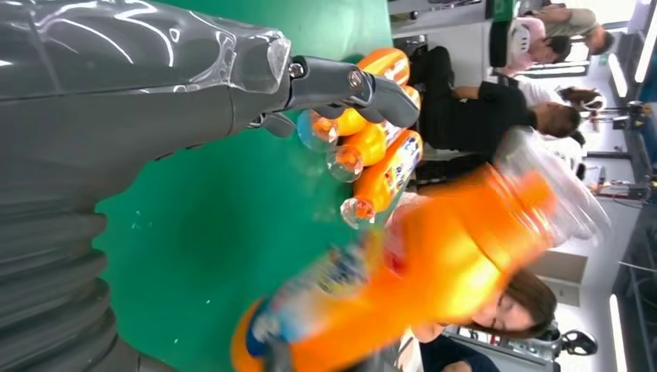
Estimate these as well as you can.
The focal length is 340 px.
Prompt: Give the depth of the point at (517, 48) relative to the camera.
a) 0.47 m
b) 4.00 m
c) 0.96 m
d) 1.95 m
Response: d

